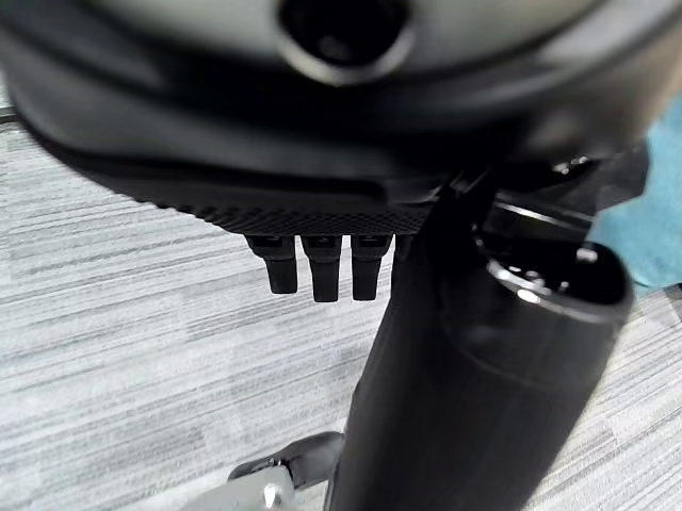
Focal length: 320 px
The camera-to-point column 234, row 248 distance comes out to 636 mm.
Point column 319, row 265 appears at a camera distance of 160 mm.
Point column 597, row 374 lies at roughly 60 mm from the camera.
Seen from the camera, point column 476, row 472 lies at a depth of 70 mm.
